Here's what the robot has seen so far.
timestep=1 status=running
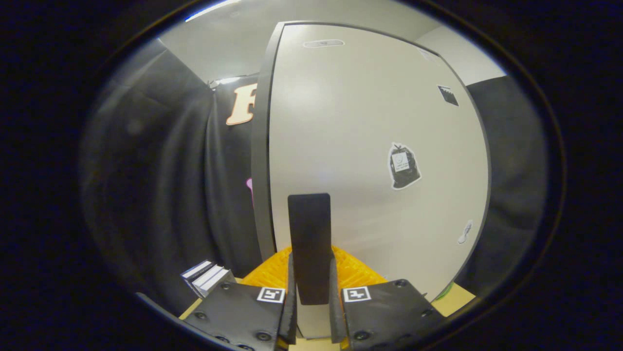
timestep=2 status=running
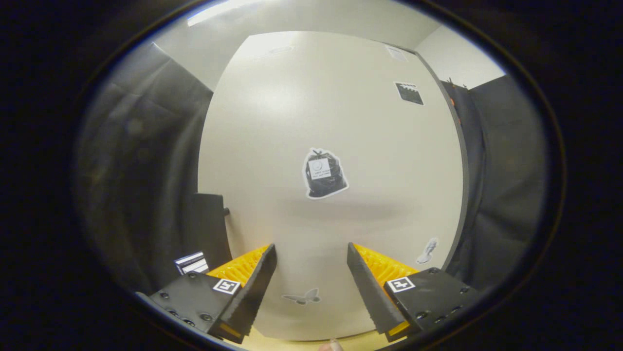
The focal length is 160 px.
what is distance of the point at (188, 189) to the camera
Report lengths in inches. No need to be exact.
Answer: 24 in
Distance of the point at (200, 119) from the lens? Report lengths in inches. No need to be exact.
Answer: 27 in
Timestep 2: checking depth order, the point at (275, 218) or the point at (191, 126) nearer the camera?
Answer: the point at (275, 218)
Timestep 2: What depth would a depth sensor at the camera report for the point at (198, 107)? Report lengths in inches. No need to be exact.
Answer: 26 in
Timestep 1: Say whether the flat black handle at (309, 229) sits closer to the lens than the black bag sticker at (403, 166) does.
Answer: yes
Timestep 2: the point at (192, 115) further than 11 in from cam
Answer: yes
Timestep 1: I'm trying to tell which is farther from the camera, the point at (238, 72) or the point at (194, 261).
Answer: the point at (238, 72)
